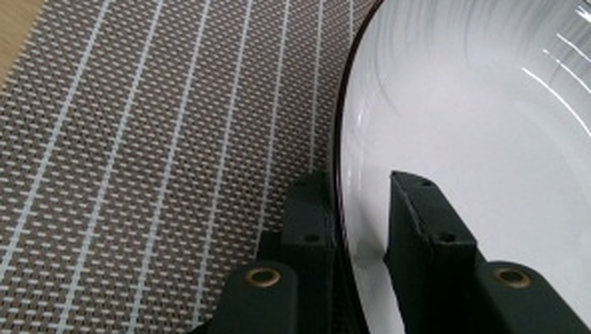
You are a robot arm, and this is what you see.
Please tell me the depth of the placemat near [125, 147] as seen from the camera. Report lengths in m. 0.11
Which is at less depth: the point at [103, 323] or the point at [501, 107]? point at [103, 323]
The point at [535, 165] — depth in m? 0.17
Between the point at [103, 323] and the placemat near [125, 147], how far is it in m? 0.04
